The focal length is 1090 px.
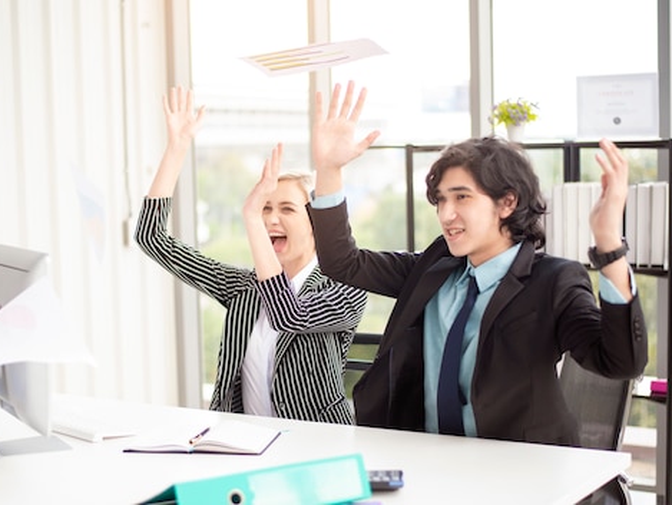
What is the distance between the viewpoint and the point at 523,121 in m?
3.71

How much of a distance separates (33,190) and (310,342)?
63.3 inches

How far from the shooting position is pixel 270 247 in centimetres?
279

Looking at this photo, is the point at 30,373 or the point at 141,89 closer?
the point at 30,373

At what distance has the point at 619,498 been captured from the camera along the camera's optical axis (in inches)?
96.8

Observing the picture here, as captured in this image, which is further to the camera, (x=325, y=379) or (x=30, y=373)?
(x=325, y=379)

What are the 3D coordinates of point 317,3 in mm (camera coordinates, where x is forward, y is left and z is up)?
(4493, 77, 1024)

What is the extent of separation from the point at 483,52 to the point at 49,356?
2867mm

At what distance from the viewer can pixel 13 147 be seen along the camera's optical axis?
4001mm

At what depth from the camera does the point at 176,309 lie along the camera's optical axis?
4826 mm

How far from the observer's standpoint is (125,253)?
14.9ft

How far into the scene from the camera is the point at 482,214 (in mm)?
2604

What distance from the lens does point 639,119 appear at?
358 cm

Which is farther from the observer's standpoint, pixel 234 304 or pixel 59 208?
pixel 59 208

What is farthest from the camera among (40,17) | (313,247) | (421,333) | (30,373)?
(40,17)

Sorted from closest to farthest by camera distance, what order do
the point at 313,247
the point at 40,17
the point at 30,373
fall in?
1. the point at 30,373
2. the point at 313,247
3. the point at 40,17

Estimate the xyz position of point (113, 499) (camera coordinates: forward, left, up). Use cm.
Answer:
(203, 42, -46)

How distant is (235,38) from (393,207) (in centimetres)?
110

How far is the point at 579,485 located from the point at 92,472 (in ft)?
3.18

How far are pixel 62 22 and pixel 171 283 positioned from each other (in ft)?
4.03

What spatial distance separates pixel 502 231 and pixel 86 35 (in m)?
2.35

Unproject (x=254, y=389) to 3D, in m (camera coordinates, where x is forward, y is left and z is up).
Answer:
(3.02, 0.23, -0.38)

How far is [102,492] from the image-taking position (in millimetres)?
2073
